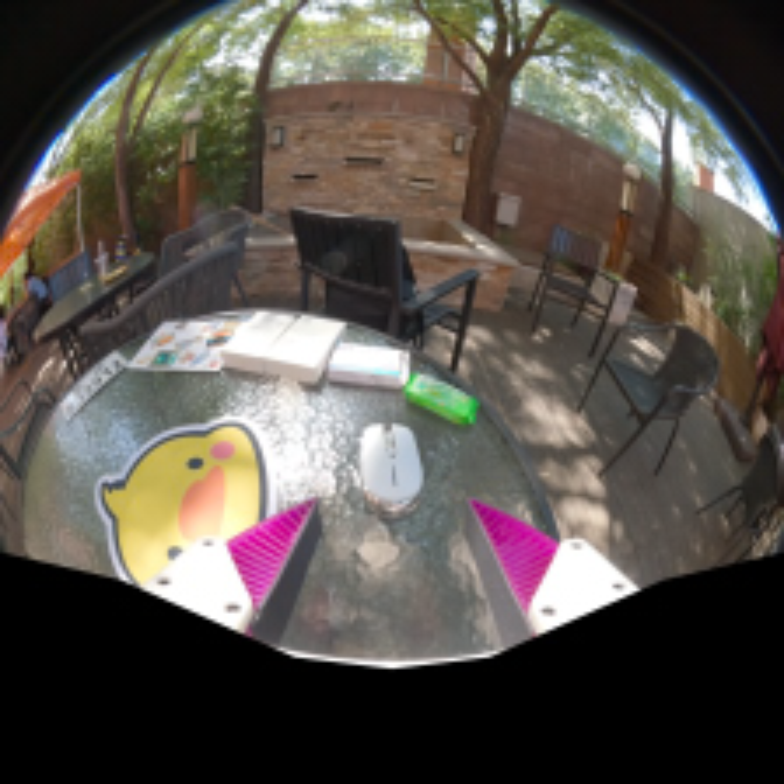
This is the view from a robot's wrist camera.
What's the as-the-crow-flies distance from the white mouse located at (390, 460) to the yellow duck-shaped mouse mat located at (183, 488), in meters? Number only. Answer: 0.216
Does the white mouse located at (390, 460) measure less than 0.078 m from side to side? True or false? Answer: true
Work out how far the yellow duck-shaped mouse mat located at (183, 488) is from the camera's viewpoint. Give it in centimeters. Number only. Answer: 24.5
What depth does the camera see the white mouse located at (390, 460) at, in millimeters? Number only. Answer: 284
